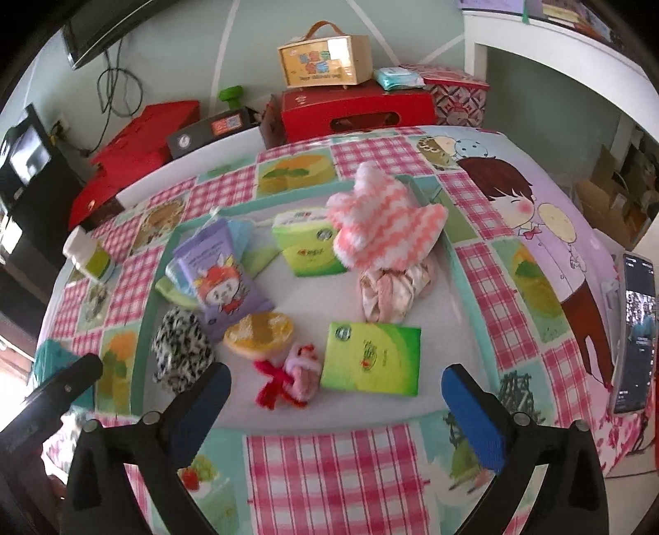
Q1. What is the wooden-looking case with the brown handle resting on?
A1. A red box

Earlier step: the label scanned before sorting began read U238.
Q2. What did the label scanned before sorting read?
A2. U238

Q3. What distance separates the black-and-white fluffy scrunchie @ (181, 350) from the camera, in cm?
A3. approx. 17.4 cm

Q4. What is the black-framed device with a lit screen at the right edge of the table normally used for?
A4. Making calls and using apps

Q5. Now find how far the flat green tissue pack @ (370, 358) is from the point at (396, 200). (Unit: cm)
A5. approx. 13.0 cm

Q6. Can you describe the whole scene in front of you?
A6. A table with a pink checked, cartoon-patterned cover holds a pale tray with a green rim, filled with small packs, scrunchies and other soft items. Red boxes and a handled case sit behind it, and a phone lies at the right edge. Two dark gripper fingers reach in from the bottom of the view.

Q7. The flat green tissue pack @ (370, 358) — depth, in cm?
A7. approx. 15.6 cm

